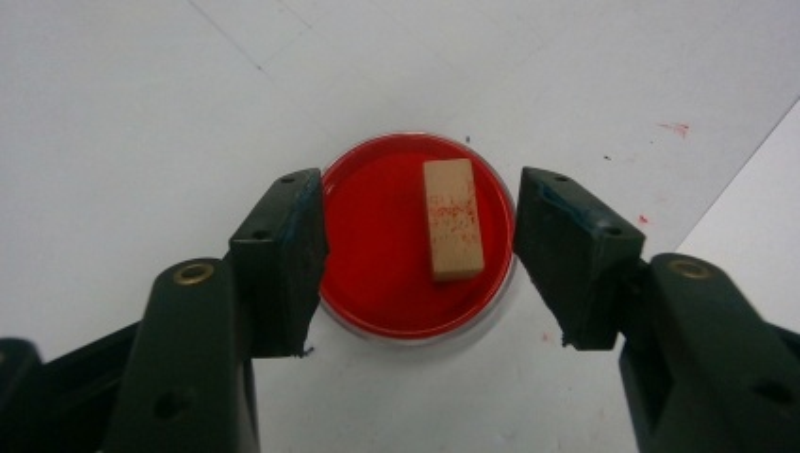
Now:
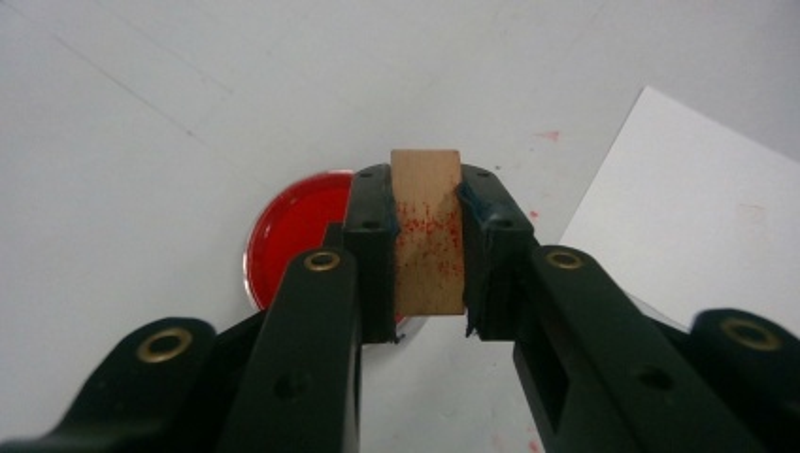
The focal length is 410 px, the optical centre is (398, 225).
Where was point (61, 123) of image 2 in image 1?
[125, 39]
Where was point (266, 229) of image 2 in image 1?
[329, 188]
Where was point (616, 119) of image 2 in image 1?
[767, 119]
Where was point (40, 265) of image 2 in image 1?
[86, 188]
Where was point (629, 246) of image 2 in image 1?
[760, 277]
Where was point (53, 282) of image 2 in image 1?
[97, 209]
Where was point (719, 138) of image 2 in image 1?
out of view
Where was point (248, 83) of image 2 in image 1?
[329, 20]
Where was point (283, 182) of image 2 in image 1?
[354, 137]
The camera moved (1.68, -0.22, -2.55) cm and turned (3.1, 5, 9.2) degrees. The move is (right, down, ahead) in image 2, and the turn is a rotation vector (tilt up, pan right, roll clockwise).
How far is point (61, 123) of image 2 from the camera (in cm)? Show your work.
Match in image 1: (125, 39)
Lens distortion: small
Corrected for the turn = (125, 39) rotated by (-3.1, -5, -9.2) degrees = (50, 104)
Parallax in y = 104 - 123 = -19 px
Pixels from centre = 104 - 225 = -121 px
Depth = (focal length · move down - pixels from centre · move ahead) / parallax = (410 · (-0.22) - (-121) · (-2.55)) / (-19) = (-90.2 - 308.55) / (-19) = -398.75 / (-19) = 21.0 cm
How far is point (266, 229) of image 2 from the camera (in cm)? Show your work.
Match in image 1: (329, 188)
Lens distortion: small
Corrected for the turn = (329, 188) rotated by (-3.1, -5, -9.2) degrees = (289, 224)
Parallax in x = 289 - 266 = 23 px
Pixels from centre = 289 - 398 = -109 px
Depth = (focal length · move right - pixels from centre · move ahead) / parallax = (410 · 1.68 - (-109) · (-2.55)) / 23 = (688.8 - 277.95) / 23 = 410.85 / 23 = 17.9 cm
